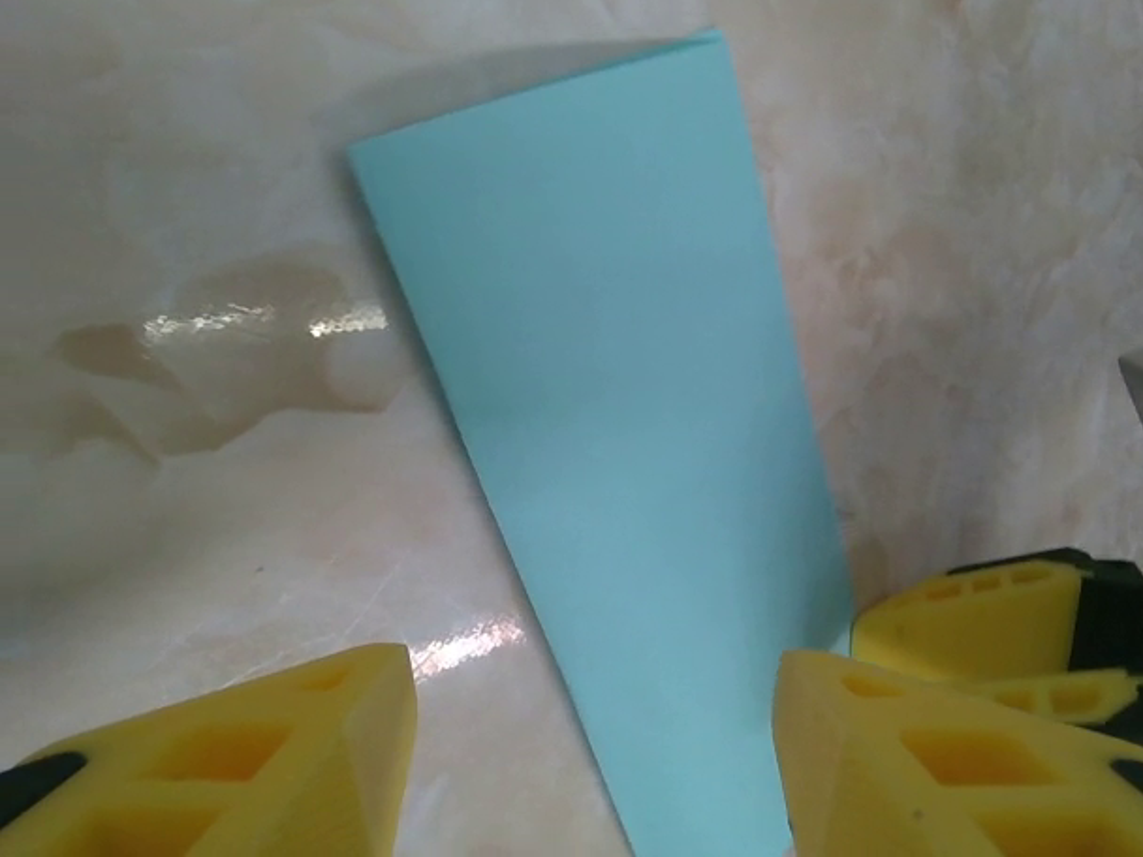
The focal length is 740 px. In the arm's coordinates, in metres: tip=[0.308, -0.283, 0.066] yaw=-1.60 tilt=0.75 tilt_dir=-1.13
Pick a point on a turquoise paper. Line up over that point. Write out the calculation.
Turquoise paper: at (574, 226)
Spot straight below the gripper: (413, 572)
Error right in the picture ≈ 0.034 m
Error up in the picture ≈ 0.063 m
Picture right, in the arm's axes = (cos(yaw), sin(yaw)) = (cos(-1.60), sin(-1.60)) = (-0.029, -1.000)
Picture up, in the arm's axes = (-sin(yaw), cos(yaw)) = (1.000, -0.029)
Move = error right × picture right + error up × picture up = 0.034 × (-0.029, -1.000) + 0.063 × (1.000, -0.029) = (0.062, -0.036) m
New position = tip + move = (0.308, -0.283) + (0.062, -0.036) = (0.370, -0.319) m
Length of the move = √(0.062² + (-0.036)²) = 0.072 m
Lined up before moving (within 0.02 m)? 0.072 ≥ 0.02, so no
